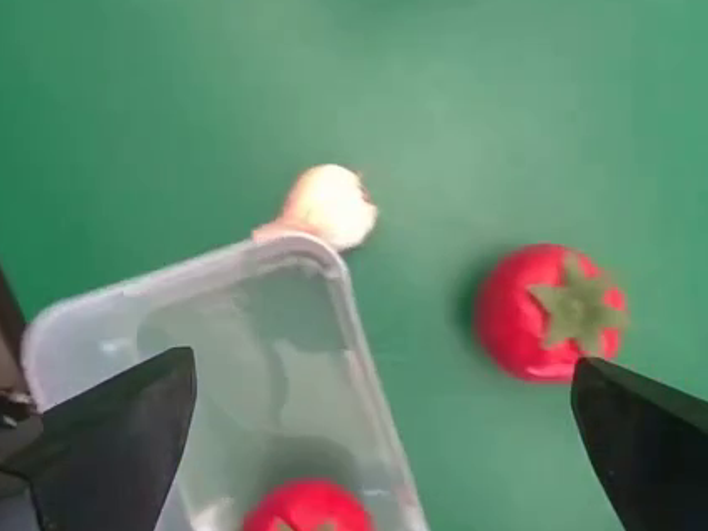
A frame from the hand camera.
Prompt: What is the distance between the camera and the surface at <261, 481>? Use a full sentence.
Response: Relative to the camera, the surface at <261, 481> sits at a depth of 306 millimeters.

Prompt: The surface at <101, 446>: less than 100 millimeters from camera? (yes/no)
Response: yes

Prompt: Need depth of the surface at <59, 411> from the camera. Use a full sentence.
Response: The camera depth at the surface at <59, 411> is 74 millimeters.

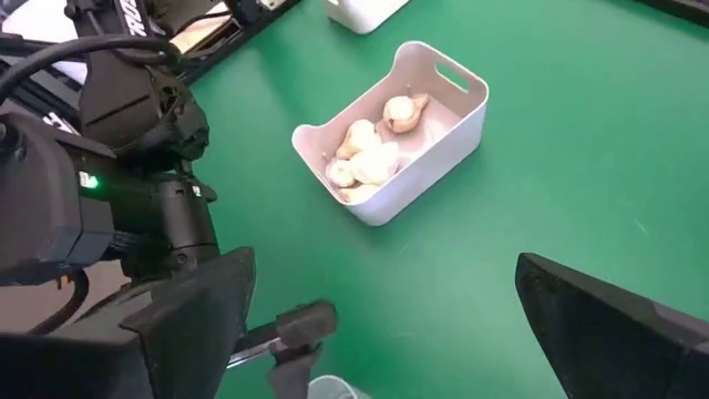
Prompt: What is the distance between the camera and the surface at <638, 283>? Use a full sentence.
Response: Relative to the camera, the surface at <638, 283> sits at a depth of 319 millimeters.

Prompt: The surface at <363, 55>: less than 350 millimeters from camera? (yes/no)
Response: no

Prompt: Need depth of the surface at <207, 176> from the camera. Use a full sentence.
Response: The camera depth at the surface at <207, 176> is 557 millimeters.

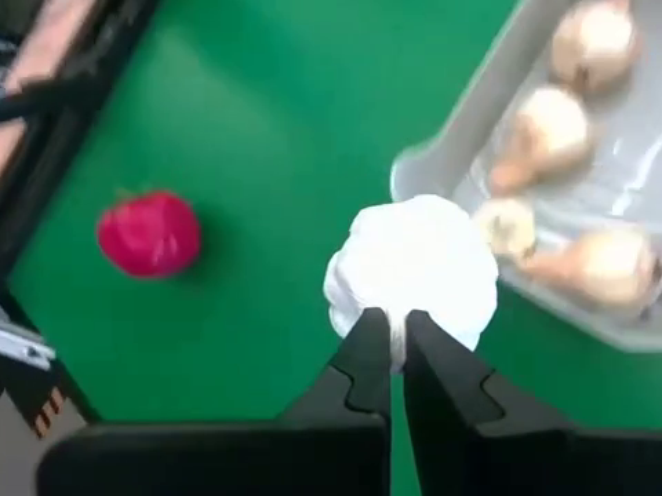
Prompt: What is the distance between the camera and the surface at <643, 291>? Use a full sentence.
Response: Relative to the camera, the surface at <643, 291> sits at a depth of 194 millimeters.

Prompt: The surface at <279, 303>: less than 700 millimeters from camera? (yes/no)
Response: yes

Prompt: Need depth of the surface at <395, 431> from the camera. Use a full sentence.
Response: The camera depth at the surface at <395, 431> is 270 millimeters.

